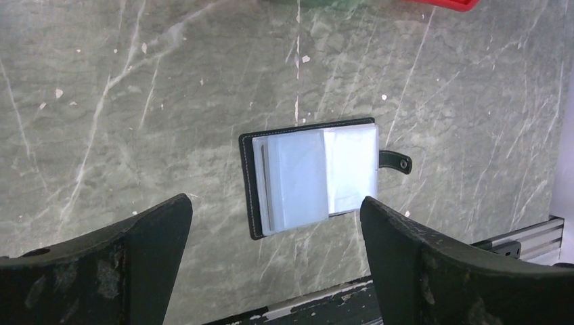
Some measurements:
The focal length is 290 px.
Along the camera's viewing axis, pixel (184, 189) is 25.3 centimetres out.
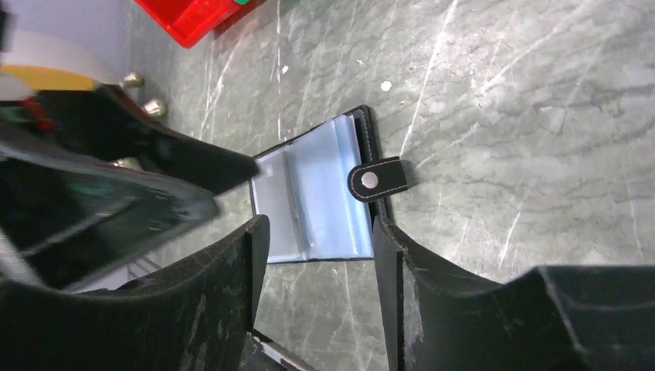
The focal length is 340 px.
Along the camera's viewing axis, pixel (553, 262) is 15.6 centimetres out.
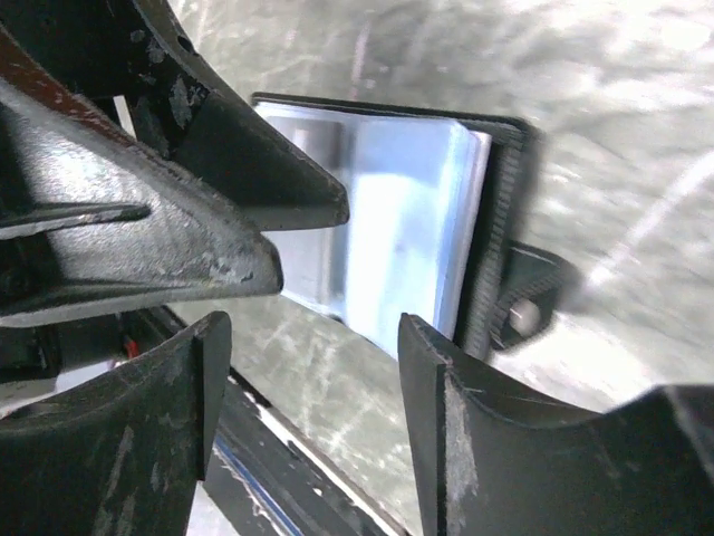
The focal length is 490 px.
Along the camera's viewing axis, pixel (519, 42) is 16.3 centimetres out.
